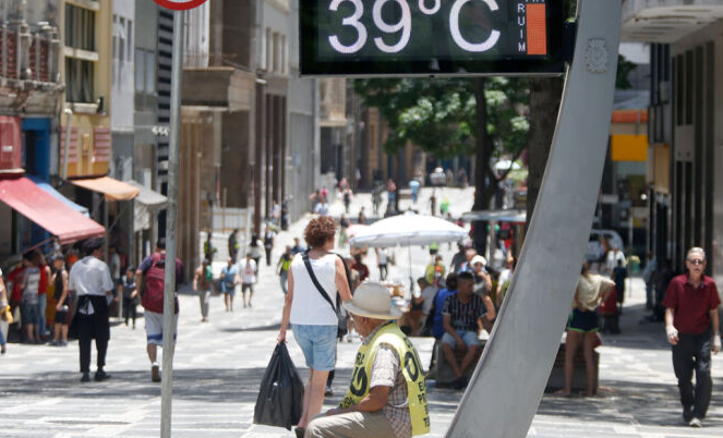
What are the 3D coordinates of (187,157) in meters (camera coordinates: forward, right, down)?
(51.90, -5.82, -2.06)

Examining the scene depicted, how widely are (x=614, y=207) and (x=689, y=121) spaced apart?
24920mm

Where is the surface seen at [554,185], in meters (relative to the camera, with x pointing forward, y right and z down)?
(8.29, 1.03, -0.18)

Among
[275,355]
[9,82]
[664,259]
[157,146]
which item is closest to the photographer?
[275,355]

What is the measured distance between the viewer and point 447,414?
12955mm

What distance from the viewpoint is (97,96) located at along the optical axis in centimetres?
3822

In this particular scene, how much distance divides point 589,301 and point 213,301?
29.0 meters

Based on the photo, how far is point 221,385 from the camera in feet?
53.2

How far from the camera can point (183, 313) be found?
38822 millimetres

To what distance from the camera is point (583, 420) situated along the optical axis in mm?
13603

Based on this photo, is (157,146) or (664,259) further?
(157,146)

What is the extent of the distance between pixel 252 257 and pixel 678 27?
18415mm

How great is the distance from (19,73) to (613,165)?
3581 cm

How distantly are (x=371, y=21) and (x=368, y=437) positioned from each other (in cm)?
206

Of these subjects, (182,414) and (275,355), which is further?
(182,414)

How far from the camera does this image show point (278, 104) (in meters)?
74.0

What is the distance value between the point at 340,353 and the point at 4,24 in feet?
36.2

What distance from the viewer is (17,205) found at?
95.6 ft

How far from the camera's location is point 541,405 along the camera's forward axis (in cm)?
1483

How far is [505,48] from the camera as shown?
770 centimetres

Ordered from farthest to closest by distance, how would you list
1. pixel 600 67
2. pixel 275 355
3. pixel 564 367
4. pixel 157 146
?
pixel 157 146, pixel 564 367, pixel 275 355, pixel 600 67

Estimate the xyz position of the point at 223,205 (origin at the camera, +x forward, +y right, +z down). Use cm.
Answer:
(6137, -547, -54)

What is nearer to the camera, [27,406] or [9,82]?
[27,406]
